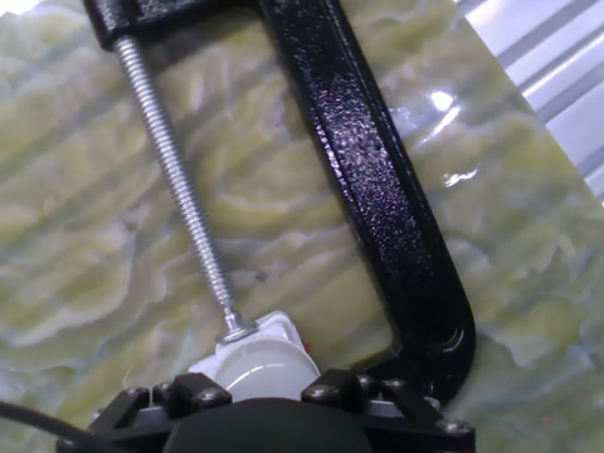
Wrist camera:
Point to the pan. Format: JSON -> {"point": null}
